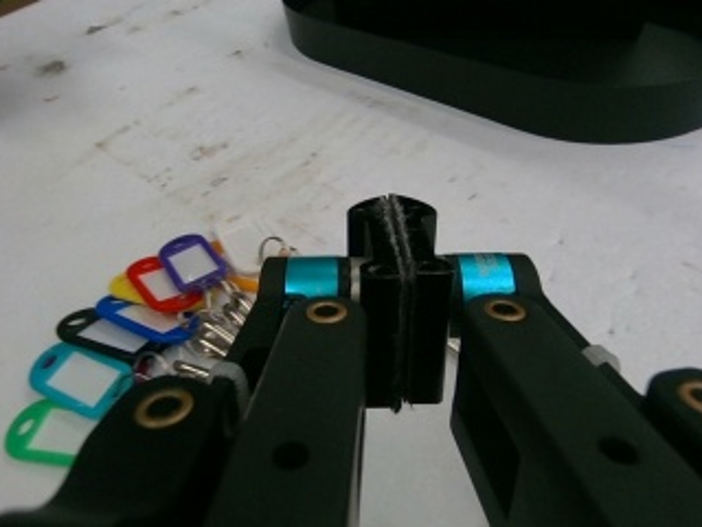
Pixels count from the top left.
Quick one: depth of point (569, 273)?
A. 17.8 centimetres
B. 32.2 centimetres
C. 58.5 centimetres
A
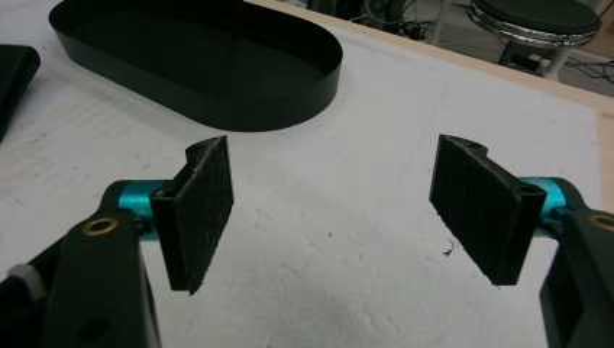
Quick one: depth of point (543, 115)?
A. 120.4 centimetres
B. 27.5 centimetres
C. 57.5 centimetres
B
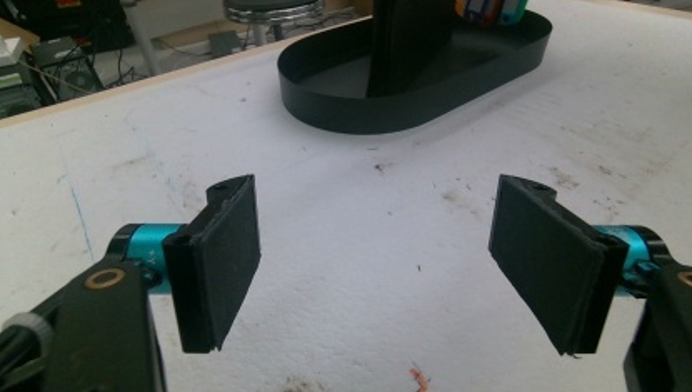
Quick one: depth of point (464, 64)?
A. 56.4 centimetres
B. 36.6 centimetres
B
